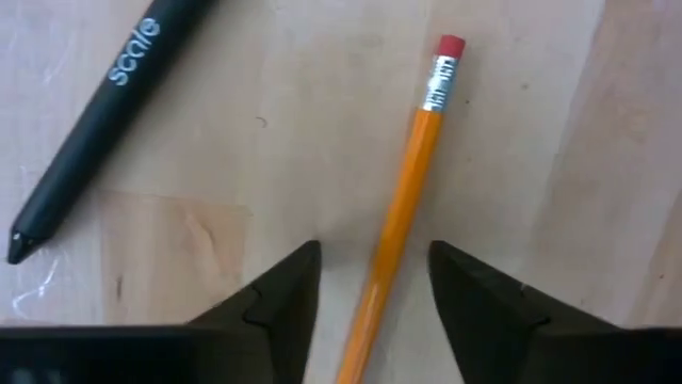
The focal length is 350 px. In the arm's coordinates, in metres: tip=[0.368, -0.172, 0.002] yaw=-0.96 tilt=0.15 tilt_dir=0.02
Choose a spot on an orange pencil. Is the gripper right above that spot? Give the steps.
Orange pencil: at (400, 219)
Spot straight below the gripper: (375, 255)
Error right in the picture ~ 0.005 m
Error up in the picture ~ 0.015 m
Picture right, in the arm's axes = (cos(yaw), sin(yaw)) = (cos(-0.96), sin(-0.96)) = (0.574, -0.819)
Picture up, in the arm's axes = (-sin(yaw), cos(yaw)) = (0.819, 0.574)
Move = error right * picture right + error up * picture up = 0.005 * (0.574, -0.819) + 0.015 * (0.819, 0.574) = (0.015, 0.005) m
Goal = tip + move = (0.368, -0.172) + (0.015, 0.005) = (0.383, -0.167) m
Length of the move = sqrt(0.015**2 + 0.005**2) = 0.016 m
Lined up (within 0.02 m)? 0.016 < 0.02, so yes
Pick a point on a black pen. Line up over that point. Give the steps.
Black pen: at (91, 117)
Spot straight below the gripper: (375, 255)
Error right in the picture ~ -0.072 m
Error up in the picture ~ 0.043 m
Picture right, in the arm's axes = (cos(yaw), sin(yaw)) = (cos(-0.96), sin(-0.96)) = (0.574, -0.819)
Picture up, in the arm's axes = (-sin(yaw), cos(yaw)) = (0.819, 0.574)
Move = error right * picture right + error up * picture up = -0.072 * (0.574, -0.819) + 0.043 * (0.819, 0.574) = (-0.006, 0.084) m
Goal = tip + move = (0.368, -0.172) + (-0.006, 0.084) = (0.362, -0.088) m
Length of the move = sqrt((-0.006)**2 + 0.084**2) = 0.084 m
Lined up before moving (within 0.02 m)? 0.084 >= 0.02, so no
